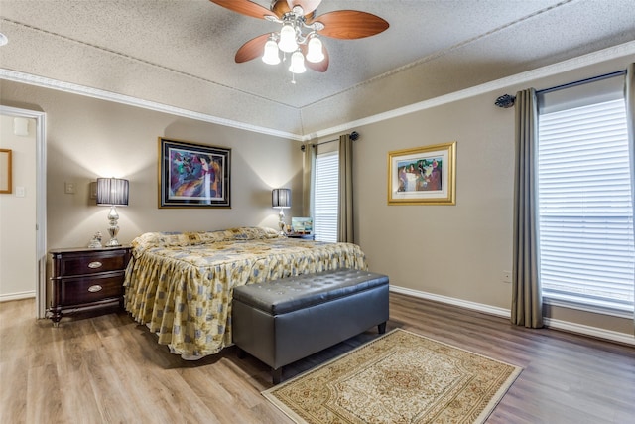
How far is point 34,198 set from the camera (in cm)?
404

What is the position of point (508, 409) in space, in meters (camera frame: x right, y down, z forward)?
(1.10, 1.14, 1.75)

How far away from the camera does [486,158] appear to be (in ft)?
11.2

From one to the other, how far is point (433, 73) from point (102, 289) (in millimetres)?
4310

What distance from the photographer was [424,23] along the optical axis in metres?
2.65

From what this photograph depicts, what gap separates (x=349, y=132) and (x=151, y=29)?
9.78ft

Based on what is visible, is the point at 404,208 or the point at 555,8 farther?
the point at 404,208

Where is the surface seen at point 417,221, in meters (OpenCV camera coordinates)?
(1.34, 0.13, 4.06)

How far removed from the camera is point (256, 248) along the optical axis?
3141 millimetres

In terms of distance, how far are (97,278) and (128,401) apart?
1.82 metres

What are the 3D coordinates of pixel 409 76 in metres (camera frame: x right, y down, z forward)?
(1.09, -1.60, 3.58)

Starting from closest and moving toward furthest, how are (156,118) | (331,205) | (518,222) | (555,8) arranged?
(555,8)
(518,222)
(156,118)
(331,205)

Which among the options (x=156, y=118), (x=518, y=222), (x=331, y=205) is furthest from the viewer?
(x=331, y=205)

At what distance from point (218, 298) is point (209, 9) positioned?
2.32m

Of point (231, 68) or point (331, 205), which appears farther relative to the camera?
point (331, 205)

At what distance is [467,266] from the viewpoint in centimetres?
358

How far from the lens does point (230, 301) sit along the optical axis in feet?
7.74

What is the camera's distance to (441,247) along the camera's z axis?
381 cm

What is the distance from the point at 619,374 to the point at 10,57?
572 centimetres

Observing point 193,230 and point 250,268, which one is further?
point 193,230

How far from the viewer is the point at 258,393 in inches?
75.1

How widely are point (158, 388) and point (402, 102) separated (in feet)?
13.1

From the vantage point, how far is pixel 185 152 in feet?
13.7
